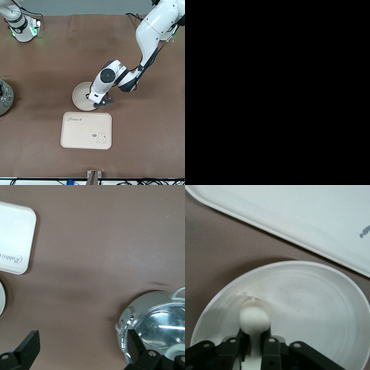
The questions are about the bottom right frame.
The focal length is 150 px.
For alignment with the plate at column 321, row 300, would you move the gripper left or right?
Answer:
I'm going with right.
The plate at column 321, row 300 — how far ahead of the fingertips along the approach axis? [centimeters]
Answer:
Roughly 0.5 cm.
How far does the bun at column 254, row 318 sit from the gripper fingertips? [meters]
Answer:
About 0.044 m straight-line.
